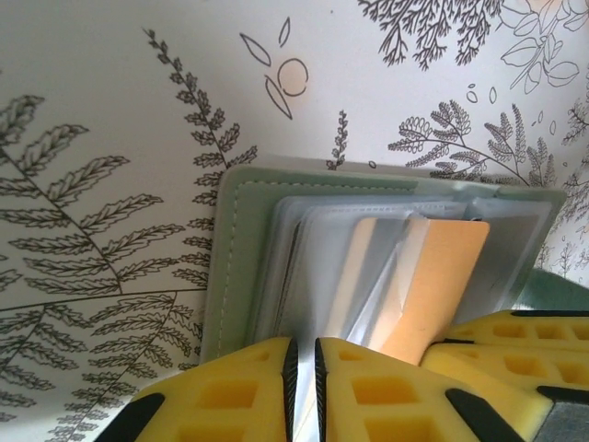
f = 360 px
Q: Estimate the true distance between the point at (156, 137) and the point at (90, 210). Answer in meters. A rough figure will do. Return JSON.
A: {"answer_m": 0.02}
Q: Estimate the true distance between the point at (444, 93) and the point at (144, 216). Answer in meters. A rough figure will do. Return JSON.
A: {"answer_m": 0.08}
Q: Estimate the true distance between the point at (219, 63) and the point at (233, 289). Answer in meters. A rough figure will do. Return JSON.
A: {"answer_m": 0.05}
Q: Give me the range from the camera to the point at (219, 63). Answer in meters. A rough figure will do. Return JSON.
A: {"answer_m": 0.06}
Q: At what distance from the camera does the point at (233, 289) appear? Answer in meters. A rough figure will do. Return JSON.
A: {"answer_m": 0.09}
